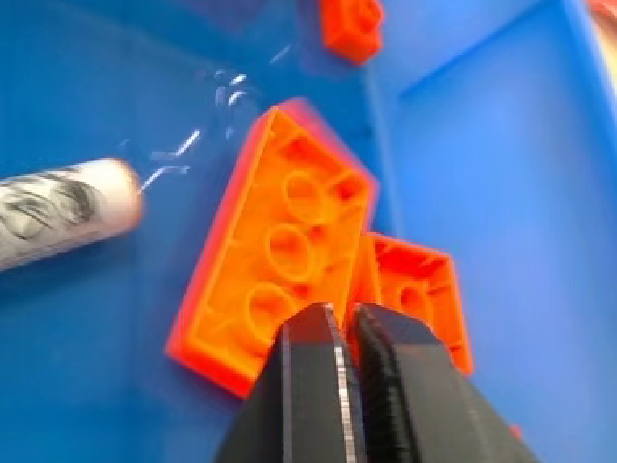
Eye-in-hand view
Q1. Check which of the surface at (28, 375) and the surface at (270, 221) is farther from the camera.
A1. surface at (270, 221)

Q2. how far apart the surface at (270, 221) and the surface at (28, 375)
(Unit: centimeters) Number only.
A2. 5.9

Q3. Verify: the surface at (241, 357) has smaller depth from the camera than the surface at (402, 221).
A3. yep

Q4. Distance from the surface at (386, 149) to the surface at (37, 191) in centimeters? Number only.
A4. 12.3

